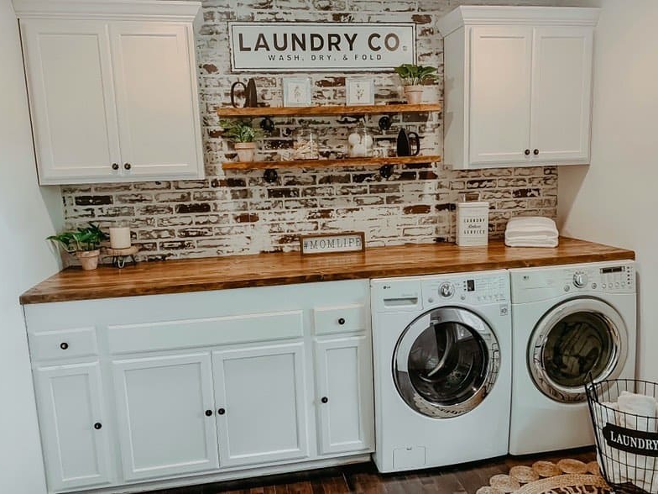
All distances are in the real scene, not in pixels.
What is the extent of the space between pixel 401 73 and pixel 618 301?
1.62 metres

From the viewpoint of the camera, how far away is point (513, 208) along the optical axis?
3318 mm

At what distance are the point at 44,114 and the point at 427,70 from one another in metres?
1.93

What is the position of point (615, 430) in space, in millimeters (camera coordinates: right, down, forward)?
(1220, 781, 2276)

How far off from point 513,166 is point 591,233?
607 millimetres

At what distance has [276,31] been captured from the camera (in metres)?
2.93

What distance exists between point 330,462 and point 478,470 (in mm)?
730

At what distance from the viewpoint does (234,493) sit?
2.55 metres

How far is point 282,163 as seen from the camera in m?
2.83

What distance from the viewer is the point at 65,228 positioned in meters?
2.93

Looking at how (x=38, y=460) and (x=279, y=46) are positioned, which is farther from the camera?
(x=279, y=46)

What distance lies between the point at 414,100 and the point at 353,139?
39 cm

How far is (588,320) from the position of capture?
8.88 ft

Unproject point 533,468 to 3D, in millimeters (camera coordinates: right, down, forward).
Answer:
(999, 1080, 2617)

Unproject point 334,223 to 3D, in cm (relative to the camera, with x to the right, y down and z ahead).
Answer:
(3, -14, 315)

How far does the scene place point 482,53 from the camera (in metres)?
2.85

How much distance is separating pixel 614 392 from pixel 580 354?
0.26 meters

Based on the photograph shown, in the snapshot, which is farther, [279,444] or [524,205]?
[524,205]

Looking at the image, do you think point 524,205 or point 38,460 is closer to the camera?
point 38,460

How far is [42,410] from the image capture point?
2.39 metres

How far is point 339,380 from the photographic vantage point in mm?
2576
